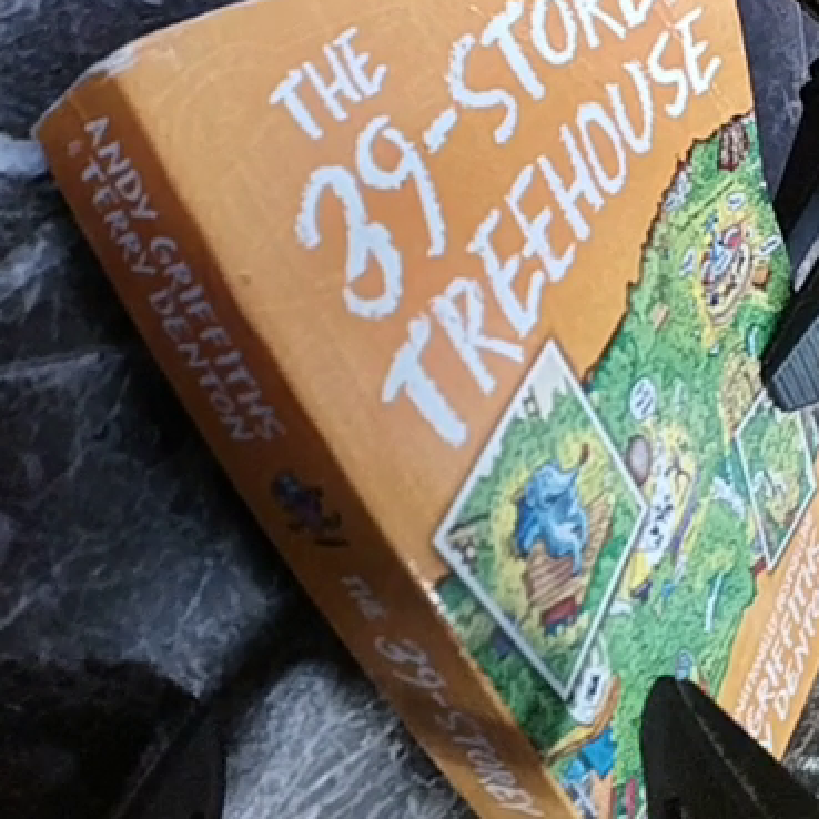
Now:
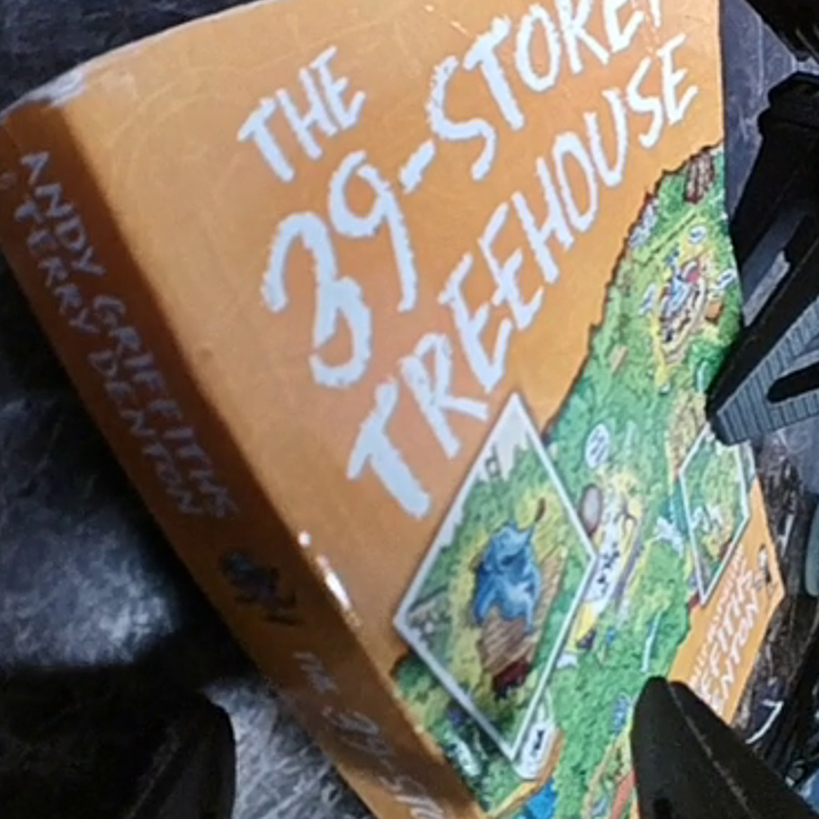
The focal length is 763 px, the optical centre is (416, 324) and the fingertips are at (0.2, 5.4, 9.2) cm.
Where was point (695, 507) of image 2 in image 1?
[755, 471]
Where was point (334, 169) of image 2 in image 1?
[360, 130]
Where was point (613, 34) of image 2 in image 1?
[628, 10]
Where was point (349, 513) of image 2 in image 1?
[386, 434]
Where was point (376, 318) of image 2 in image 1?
[406, 260]
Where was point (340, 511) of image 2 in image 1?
[377, 431]
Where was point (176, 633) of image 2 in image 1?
[240, 576]
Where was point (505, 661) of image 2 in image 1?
[553, 598]
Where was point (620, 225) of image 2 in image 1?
[652, 189]
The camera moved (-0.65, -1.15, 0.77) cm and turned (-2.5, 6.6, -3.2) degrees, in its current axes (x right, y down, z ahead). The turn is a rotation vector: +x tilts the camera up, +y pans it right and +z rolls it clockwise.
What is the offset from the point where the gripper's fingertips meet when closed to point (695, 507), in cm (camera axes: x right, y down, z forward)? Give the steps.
In image 1: (755, 471)
Lens distortion: large, but it mostly cancels out here
Corrected for the turn = (755, 471) rotated by (2.5, -6.6, 3.2) degrees = (645, 447)
Parallax in y = 447 - 507 = -60 px
Pixels from centre = 447 - 324 = 123 px
Depth = (focal length · move down - pixels from centre · move ahead) / parallax = (763 · (-1.15) - 123 · 0.77) / (-60) = (-877.45 - 94.71) / (-60) = -972.16 / (-60) = 16.2 cm
Right of the camera ≈ 6.3 cm
Down from the camera ≈ 4.1 cm
From the fingertips = (right, down, depth) - fingertips = (6.3, 4.1, 16.2) - (0.2, 5.4, 9.2) = (6.1, -1.3, 7.0) cm
Would the fingertips close on that exact spot? no
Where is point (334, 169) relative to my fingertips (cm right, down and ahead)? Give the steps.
In image 1: (360, 130)
Lens distortion: small
Corrected for the turn = (360, 130) rotated by (2.5, -6.6, 3.2) degrees = (282, 86)
Parallax in y = 86 - 169 = -83 px
Pixels from centre = 86 - 324 = -238 px
Depth = (focal length · move down - pixels from centre · move ahead) / parallax = (763 · (-1.15) - (-238) · 0.77) / (-83) = (-877.45 - (-183.26)) / (-83) = -694.19 / (-83) = 8.4 cm
Right of the camera = (x - centre x) · depth / focal length = (334 - 416) · 8.4 / 763 = -0.9 cm
Down from the camera = (y - centre y) · depth / focal length = (169 - 324) · 8.4 / 763 = -1.7 cm
From the fingertips = (right, down, depth) - fingertips = (-0.9, -1.7, 8.4) - (0.2, 5.4, 9.2) = (-1.1, -7.1, -0.8) cm
Would the fingertips close on that exact spot? no
